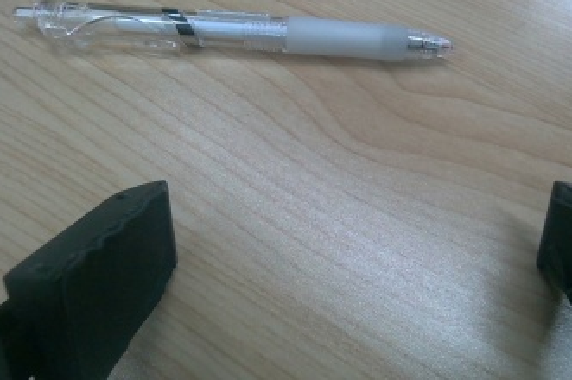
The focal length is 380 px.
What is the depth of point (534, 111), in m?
0.120
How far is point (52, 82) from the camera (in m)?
0.124
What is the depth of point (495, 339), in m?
0.091
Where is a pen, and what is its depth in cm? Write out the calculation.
Location: (234, 31)
Edge pixels: (15, 23), (450, 50)
Apparent size = sqrt((450 - 15)^2 + (50 - 23)^2) = 436 px
Real size ≈ 15.4 cm
Distance = focal length * real size / apparent size = 380 * 15.4 / 436 = 13.4 cm
